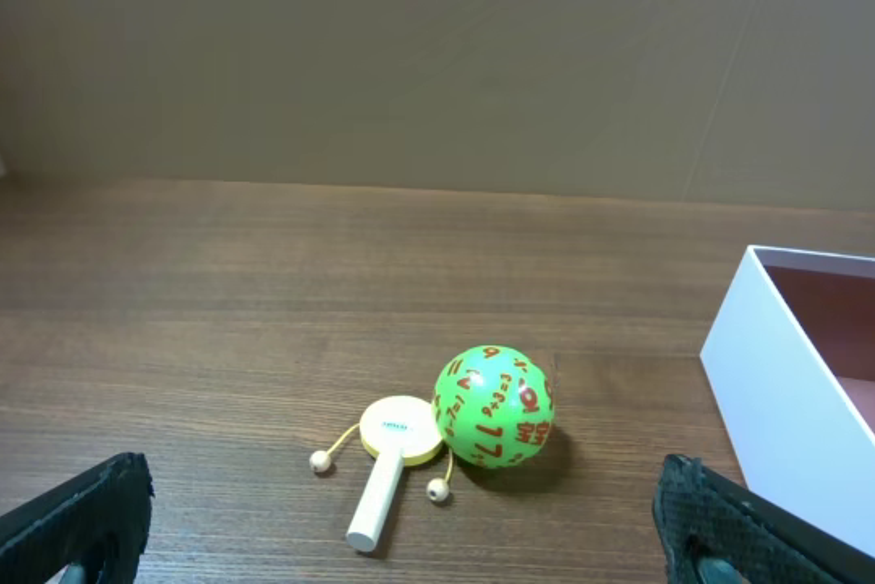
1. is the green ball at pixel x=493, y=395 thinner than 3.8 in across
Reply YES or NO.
YES.
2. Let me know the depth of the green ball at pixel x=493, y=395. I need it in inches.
10.3 in.
